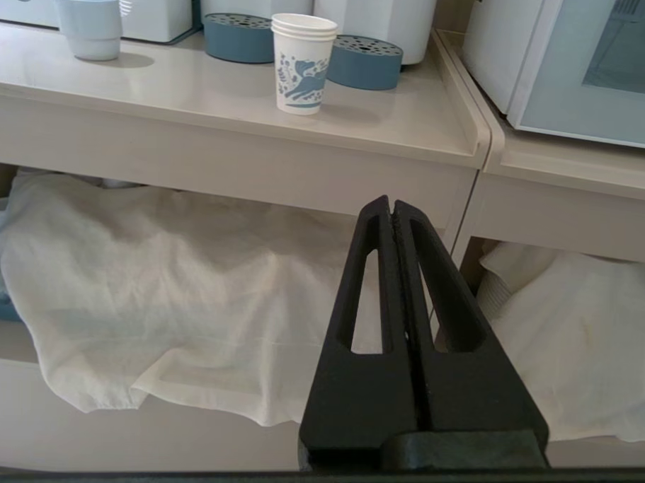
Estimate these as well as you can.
required jaw opening for the cup seen at (303, 63):
6 centimetres.
longest extent of the cup seen at (303, 63):
11 centimetres.
the cup seen at (303, 63) distance from viewpoint:
51 centimetres.
